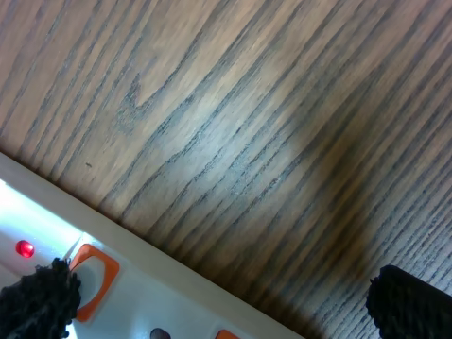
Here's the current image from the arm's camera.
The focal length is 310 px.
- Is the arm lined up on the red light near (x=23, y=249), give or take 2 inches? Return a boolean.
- false
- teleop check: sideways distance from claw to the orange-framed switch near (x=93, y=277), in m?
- About 0.045 meters to the left, I think.
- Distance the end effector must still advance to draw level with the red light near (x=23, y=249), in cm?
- Something like 1.0 centimeters.
